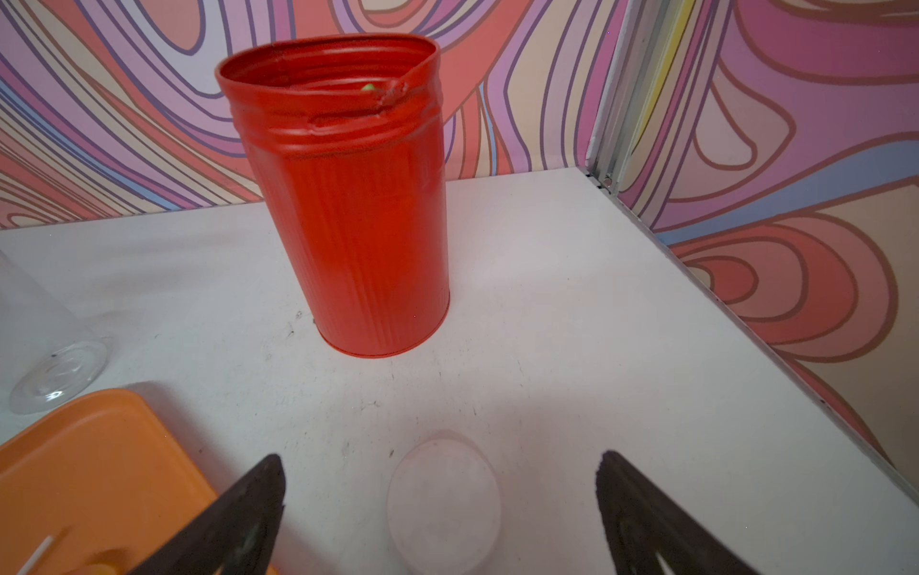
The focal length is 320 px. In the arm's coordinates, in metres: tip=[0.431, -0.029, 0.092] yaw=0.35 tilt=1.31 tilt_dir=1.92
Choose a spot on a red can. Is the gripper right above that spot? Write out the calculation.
Red can: pixel (336, 100)
Going straight down, the gripper lands at: (447, 537)
Offset right in the picture ≈ -0.042 m
Offset up in the picture ≈ 0.096 m
Picture right, in the arm's axes = (cos(yaw), sin(yaw)) = (cos(0.35), sin(0.35)) = (0.939, 0.343)
Picture up, in the arm's axes = (-sin(yaw), cos(yaw)) = (-0.343, 0.939)
Move = offset right · picture right + offset up · picture up = -0.042 · (0.939, 0.343) + 0.096 · (-0.343, 0.939) = (-0.072, 0.076) m
Target = tip + move = (0.431, -0.029) + (-0.072, 0.076) = (0.359, 0.047) m
Length of the move = √((-0.072)² + 0.076²) = 0.105 m
Lined up (within 0.02 m)? 0.105 ≥ 0.02, so no
